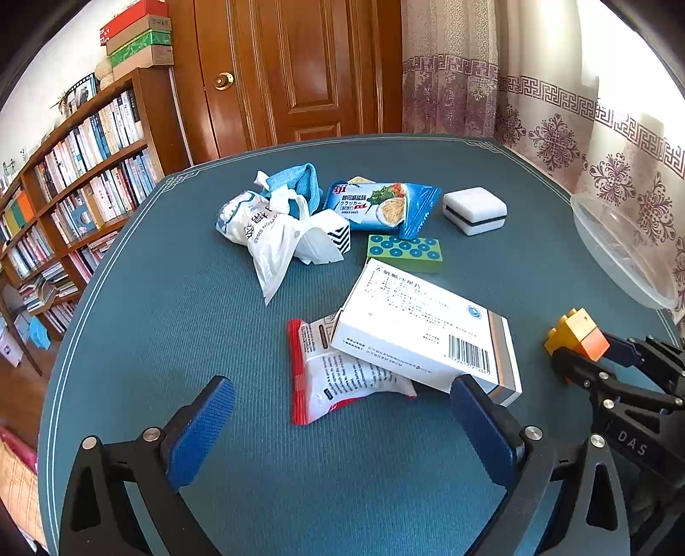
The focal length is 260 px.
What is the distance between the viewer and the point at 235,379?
156mm

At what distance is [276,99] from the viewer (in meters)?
0.72

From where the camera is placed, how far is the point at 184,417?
7.3 centimetres

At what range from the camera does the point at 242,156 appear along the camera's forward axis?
0.44m

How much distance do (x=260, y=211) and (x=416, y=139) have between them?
16.41 inches

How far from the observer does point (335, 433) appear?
0.437ft

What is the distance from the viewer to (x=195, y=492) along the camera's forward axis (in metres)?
0.11

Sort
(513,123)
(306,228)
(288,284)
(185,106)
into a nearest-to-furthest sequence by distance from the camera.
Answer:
(306,228)
(288,284)
(513,123)
(185,106)

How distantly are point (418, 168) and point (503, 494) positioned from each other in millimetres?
392

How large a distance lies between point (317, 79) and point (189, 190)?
71.1cm

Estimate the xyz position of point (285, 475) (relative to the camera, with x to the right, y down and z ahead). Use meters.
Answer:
(-0.032, 0.094, 0.118)

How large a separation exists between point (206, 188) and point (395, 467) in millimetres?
432

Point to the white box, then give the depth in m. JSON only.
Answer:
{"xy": [427, 337], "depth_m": 0.119}

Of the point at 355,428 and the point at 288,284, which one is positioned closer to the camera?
the point at 355,428

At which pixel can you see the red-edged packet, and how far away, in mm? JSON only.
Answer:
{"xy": [338, 376], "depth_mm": 129}

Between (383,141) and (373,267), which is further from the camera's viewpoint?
(383,141)

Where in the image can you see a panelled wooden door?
(295,68)

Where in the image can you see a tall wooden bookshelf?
(81, 170)

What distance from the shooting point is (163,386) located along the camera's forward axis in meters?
0.15

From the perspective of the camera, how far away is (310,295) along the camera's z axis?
198 millimetres

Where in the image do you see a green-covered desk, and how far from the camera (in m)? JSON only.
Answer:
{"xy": [213, 299], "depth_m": 0.201}

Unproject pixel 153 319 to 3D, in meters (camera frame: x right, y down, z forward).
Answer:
(-0.172, 0.016, 0.191)
